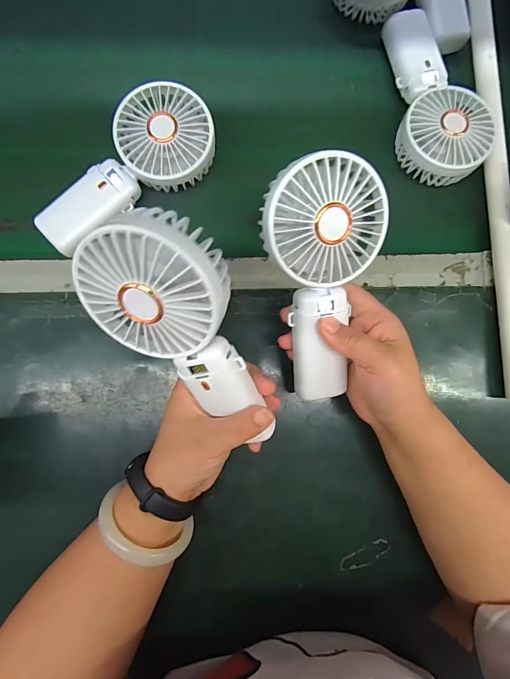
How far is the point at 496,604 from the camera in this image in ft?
0.923

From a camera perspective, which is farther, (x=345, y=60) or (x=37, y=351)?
(x=345, y=60)

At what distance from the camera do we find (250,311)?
345 millimetres

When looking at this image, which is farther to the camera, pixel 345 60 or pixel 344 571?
pixel 345 60

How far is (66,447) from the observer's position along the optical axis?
32.9 centimetres

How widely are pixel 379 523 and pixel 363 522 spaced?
16 mm

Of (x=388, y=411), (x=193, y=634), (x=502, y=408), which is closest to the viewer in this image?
(x=388, y=411)

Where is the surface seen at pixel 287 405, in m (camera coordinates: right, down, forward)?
(0.031, 0.064, 0.345)

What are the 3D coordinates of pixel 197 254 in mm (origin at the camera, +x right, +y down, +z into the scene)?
(-30, -45, 190)

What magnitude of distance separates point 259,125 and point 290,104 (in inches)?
1.67

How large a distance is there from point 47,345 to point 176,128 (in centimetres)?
22.7

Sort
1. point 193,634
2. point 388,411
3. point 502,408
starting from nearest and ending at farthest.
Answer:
point 388,411 → point 193,634 → point 502,408

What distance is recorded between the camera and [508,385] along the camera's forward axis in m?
0.351

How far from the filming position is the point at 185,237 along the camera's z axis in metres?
0.191

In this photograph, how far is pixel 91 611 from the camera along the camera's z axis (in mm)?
256

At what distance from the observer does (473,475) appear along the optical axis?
0.282m

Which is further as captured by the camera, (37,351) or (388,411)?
(37,351)

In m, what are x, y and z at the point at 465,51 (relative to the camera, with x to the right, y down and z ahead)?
(0.228, -0.312, 0.390)

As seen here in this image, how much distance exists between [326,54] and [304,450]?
1.373 ft

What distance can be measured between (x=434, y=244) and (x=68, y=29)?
17.18 inches

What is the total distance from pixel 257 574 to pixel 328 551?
2.78 inches

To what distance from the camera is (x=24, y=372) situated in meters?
0.323

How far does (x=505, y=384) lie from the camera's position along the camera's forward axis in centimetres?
35.2
